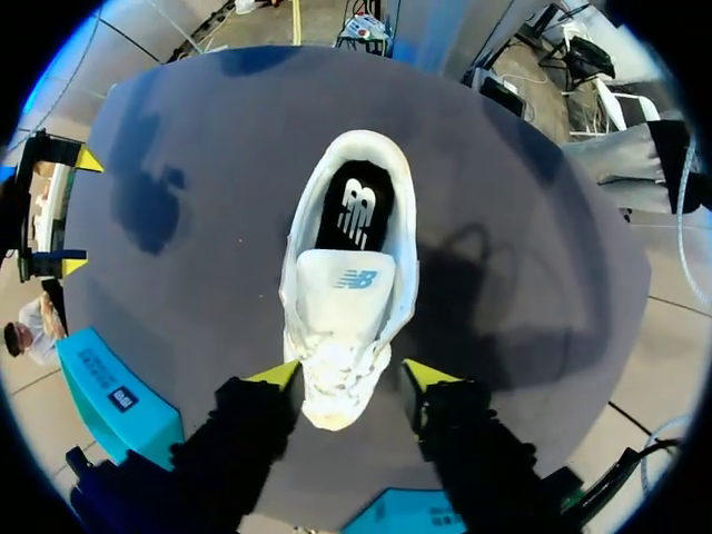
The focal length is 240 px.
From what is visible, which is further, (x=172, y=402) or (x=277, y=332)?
(x=172, y=402)

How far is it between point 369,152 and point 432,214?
0.14 metres

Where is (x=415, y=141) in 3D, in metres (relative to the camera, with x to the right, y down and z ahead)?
(0.071, -0.150, 0.234)

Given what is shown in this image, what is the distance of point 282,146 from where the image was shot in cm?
23.9

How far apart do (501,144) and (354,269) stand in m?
0.27

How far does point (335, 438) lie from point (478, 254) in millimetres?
313

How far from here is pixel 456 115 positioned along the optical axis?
22.7 cm

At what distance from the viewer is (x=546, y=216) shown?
23.5 cm

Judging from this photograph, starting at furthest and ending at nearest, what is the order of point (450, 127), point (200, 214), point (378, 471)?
point (378, 471), point (200, 214), point (450, 127)

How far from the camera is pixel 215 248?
0.834ft

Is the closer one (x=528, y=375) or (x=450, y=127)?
(x=450, y=127)

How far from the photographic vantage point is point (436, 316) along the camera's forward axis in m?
0.25

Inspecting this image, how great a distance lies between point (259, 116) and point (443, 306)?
32.6 cm

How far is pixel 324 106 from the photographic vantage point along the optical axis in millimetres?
232

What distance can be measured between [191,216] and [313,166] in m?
0.17

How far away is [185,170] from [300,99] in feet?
0.61

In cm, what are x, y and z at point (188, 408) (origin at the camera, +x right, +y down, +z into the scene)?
(-29.2, 24.1, 28.6)

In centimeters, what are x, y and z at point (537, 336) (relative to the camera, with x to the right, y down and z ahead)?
(26.4, 9.2, 25.2)

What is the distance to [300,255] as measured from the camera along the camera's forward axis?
15.0 cm

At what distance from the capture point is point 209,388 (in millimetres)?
277

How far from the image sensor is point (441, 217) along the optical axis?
0.795 ft

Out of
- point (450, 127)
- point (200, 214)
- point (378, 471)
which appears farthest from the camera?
point (378, 471)
